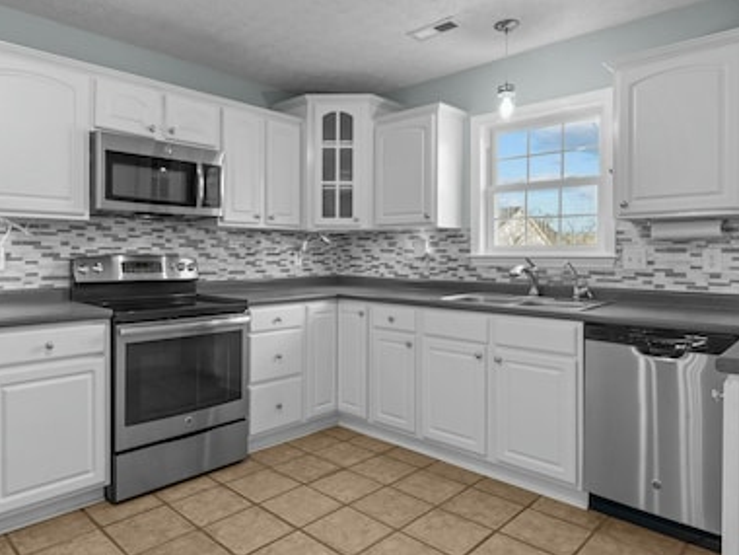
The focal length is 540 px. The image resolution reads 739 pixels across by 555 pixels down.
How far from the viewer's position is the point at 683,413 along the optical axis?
229 cm

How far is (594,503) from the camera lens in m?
2.61

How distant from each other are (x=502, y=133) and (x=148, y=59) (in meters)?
2.34

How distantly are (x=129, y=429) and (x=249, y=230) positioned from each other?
5.70ft

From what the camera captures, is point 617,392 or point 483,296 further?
point 483,296

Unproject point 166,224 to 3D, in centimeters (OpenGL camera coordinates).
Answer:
(-130, 34, -336)

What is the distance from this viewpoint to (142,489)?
101 inches

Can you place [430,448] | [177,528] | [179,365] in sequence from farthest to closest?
[430,448] > [179,365] > [177,528]

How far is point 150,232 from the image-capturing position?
3.28 metres

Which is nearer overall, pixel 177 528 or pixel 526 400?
pixel 177 528

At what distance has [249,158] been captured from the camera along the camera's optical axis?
11.4 ft

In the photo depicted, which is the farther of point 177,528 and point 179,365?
point 179,365

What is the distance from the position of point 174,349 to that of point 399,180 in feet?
6.21

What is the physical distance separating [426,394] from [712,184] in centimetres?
173

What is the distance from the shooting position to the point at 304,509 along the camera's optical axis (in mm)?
2503

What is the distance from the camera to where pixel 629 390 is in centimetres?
243

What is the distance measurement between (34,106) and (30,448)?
155cm

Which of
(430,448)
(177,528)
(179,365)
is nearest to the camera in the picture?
(177,528)

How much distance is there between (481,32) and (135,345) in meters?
2.51

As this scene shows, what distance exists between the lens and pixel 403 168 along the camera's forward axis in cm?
371

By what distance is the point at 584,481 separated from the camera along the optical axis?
102 inches

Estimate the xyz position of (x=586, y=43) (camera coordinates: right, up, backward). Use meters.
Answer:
(1.24, 1.35, -3.16)

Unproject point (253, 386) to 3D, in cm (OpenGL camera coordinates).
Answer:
(-68, -63, -313)
